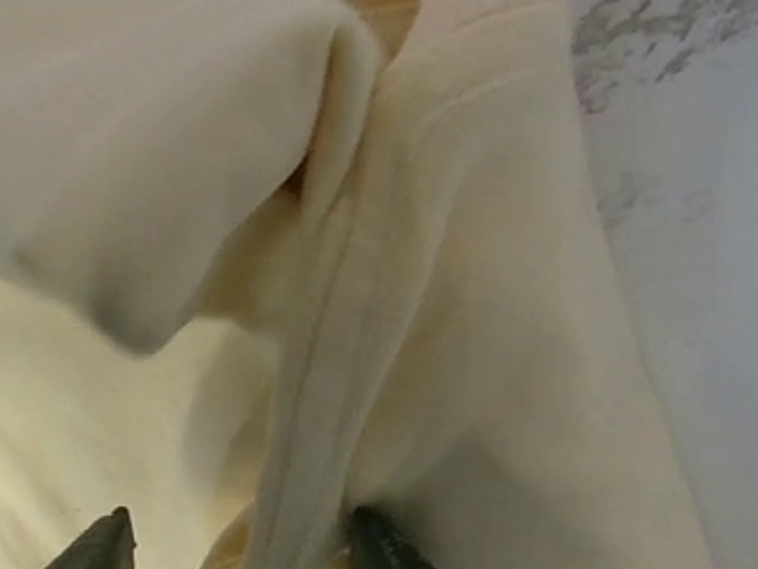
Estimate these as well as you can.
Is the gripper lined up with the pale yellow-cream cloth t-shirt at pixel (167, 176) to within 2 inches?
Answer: No.
